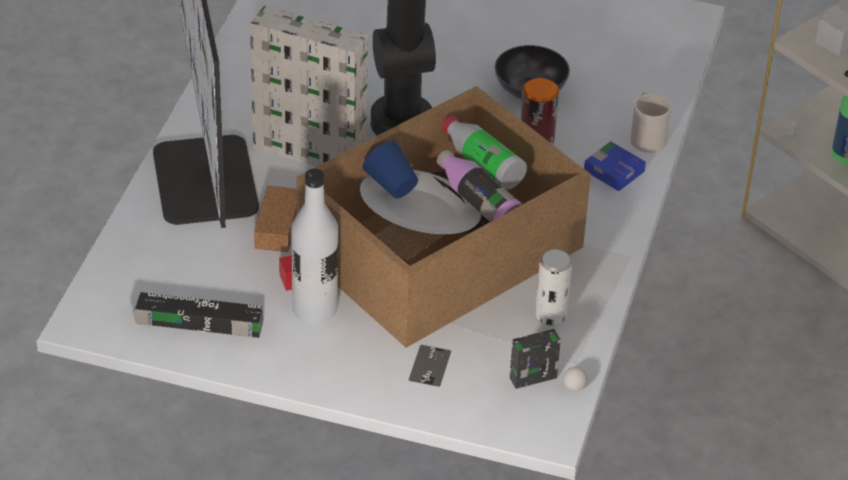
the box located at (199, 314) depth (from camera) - 379 cm
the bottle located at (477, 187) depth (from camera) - 387 cm
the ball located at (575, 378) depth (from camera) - 372 cm
